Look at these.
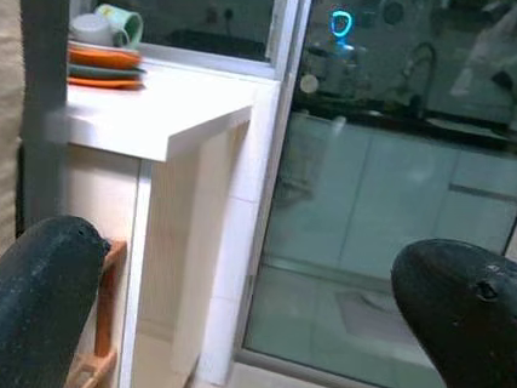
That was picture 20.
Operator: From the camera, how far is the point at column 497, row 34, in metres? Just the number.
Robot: 1.099
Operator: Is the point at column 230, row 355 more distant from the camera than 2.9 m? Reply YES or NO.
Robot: NO.
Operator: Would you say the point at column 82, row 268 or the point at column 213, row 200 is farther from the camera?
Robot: point at column 213, row 200
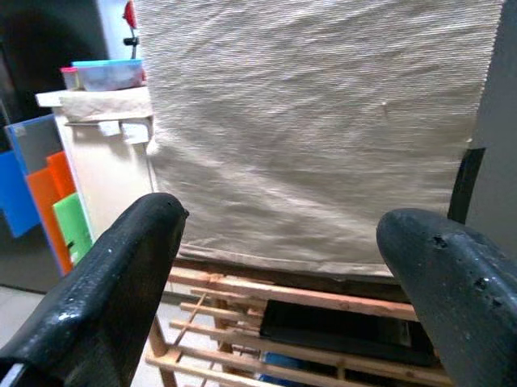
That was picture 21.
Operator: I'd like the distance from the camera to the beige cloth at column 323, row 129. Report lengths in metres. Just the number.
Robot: 0.272
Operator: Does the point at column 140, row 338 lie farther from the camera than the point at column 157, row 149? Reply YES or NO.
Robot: NO.
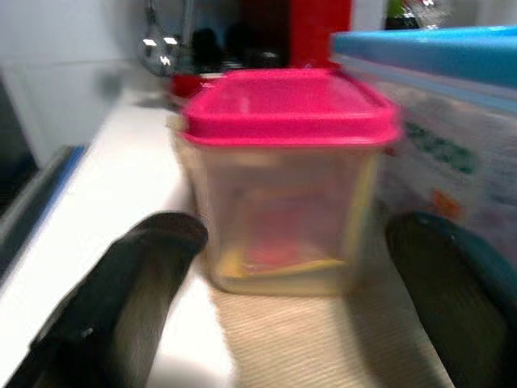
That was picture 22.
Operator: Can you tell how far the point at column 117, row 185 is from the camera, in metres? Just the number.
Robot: 0.216
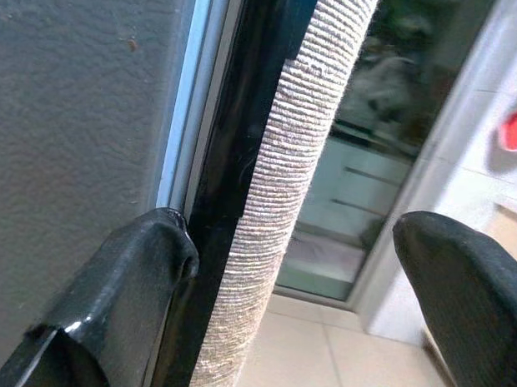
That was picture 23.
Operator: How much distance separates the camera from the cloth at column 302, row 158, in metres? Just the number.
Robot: 0.094
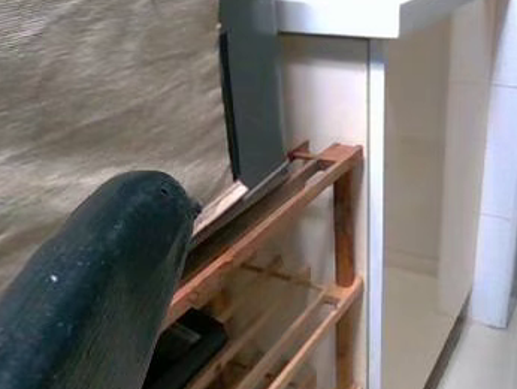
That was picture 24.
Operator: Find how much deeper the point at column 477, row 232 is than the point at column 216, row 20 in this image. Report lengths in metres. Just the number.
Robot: 0.662
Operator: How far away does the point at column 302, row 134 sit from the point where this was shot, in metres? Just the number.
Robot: 0.693
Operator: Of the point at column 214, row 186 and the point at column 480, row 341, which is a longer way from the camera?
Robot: point at column 480, row 341
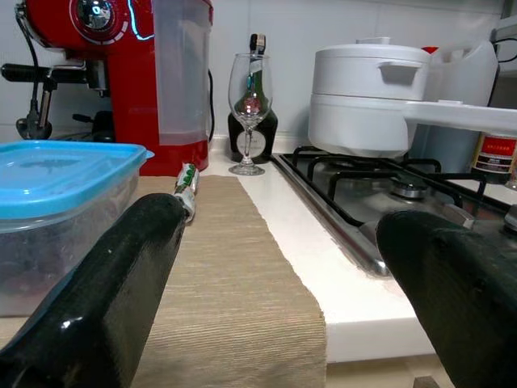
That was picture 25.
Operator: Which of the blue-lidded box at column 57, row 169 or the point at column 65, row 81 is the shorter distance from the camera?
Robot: blue-lidded box at column 57, row 169
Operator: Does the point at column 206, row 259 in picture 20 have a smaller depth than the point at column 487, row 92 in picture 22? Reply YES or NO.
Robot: NO.
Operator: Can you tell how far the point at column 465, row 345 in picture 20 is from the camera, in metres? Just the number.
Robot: 0.083
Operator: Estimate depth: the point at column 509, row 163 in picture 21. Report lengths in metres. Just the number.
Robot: 0.252
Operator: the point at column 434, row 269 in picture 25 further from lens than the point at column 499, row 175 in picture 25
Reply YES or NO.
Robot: NO.
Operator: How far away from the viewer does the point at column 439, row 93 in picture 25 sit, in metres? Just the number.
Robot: 0.603
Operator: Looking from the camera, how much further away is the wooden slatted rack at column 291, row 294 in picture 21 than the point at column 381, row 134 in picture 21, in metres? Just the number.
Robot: 0.078
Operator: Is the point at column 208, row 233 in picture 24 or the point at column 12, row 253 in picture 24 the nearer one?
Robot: point at column 12, row 253 in picture 24
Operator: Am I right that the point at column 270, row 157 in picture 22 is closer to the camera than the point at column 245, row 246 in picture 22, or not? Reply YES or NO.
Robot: YES.
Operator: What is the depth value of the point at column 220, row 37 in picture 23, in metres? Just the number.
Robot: 0.080
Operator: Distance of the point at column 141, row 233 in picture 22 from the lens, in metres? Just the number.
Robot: 0.080
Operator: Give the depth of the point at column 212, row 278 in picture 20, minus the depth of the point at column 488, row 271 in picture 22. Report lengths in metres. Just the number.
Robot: 1.054
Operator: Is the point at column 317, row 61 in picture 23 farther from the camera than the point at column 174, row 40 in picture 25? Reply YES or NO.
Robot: NO.
